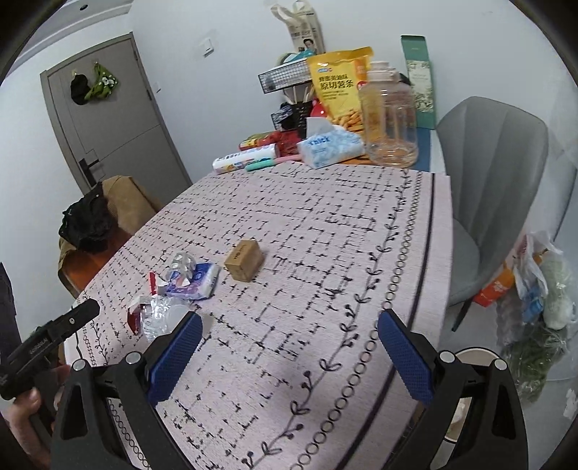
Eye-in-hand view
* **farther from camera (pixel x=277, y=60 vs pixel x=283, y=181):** Pixel x=277, y=60.
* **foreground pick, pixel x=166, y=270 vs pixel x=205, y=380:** Pixel x=205, y=380.
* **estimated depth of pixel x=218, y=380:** 18.6 centimeters.
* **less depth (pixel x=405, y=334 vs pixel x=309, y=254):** Pixel x=405, y=334.
